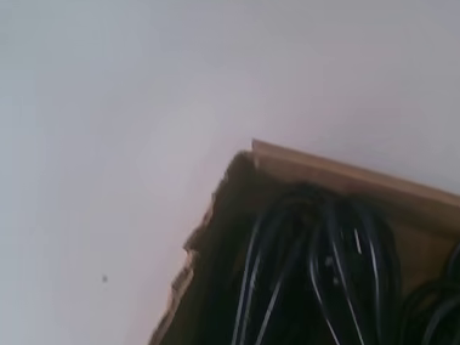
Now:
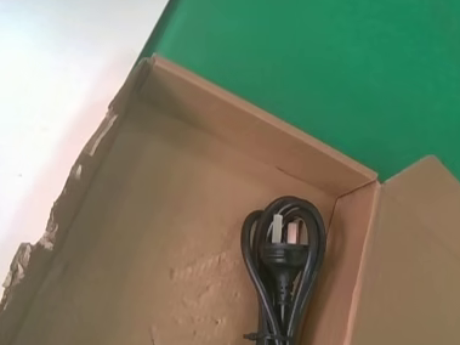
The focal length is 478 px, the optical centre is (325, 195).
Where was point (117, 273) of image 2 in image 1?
out of view
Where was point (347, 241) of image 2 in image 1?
out of view
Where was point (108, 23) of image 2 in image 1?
out of view
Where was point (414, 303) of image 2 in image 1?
out of view
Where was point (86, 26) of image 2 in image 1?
out of view
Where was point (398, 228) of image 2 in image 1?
out of view
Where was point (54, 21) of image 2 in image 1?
out of view
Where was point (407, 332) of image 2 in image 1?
out of view
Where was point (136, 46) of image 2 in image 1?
out of view
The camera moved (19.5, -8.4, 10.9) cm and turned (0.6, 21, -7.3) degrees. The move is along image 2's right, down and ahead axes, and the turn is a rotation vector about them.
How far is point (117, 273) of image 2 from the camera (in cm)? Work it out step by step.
In image 1: out of view, so can't triangulate
Depth by eye ≈ 29.3 cm
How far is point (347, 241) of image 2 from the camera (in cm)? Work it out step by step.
In image 1: out of view, so can't triangulate
Depth by eye ≈ 35.4 cm
